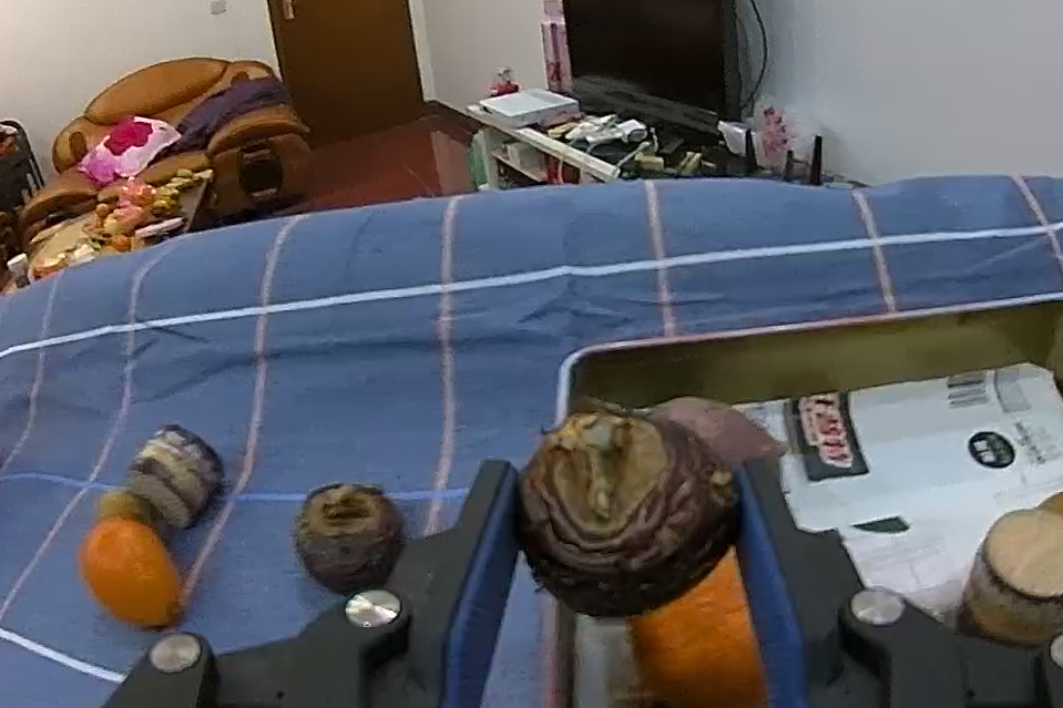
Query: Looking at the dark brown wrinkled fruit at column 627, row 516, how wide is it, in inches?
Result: 1.4 in
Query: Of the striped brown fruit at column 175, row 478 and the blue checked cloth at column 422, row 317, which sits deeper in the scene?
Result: The blue checked cloth
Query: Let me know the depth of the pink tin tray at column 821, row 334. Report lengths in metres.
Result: 0.224 m
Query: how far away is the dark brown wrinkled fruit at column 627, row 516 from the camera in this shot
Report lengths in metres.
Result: 0.101 m
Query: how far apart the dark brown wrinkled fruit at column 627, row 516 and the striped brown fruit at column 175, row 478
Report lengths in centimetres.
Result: 20.2 cm
